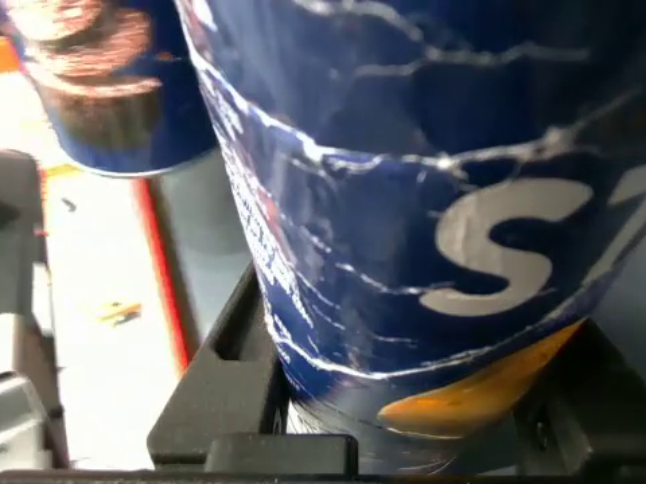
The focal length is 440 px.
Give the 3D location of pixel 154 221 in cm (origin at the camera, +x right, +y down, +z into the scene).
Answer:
(-8.5, -1.1, 23.3)

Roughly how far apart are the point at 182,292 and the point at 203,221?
0.139 feet

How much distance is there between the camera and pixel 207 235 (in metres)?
0.225

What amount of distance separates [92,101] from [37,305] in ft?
1.045

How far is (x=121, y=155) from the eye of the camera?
0.498 feet

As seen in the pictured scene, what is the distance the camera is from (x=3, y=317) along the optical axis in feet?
1.188

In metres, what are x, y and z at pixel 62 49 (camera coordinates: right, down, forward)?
(-0.071, -0.053, 0.127)

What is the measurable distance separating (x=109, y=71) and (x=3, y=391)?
12.05 inches

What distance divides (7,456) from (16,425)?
2.0cm

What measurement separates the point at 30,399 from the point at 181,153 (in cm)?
28.5

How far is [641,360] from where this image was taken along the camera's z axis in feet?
0.538

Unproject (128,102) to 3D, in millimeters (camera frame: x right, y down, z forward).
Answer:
(-59, -43, 140)

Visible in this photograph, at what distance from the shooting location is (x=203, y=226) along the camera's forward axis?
229 mm

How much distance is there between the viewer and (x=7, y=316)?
36.4 centimetres

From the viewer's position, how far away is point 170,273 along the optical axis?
21.2cm

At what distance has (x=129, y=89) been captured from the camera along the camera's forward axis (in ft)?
0.449

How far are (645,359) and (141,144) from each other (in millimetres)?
205

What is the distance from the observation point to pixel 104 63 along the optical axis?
13.1 centimetres
